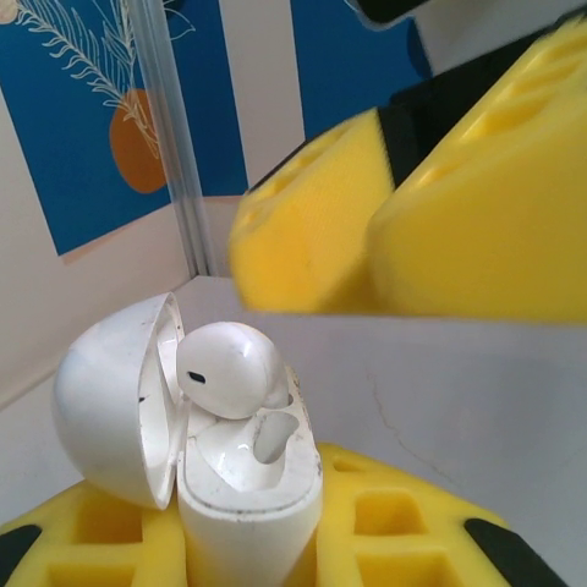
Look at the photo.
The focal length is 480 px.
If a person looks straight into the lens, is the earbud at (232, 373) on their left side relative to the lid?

yes

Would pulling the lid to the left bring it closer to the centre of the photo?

no

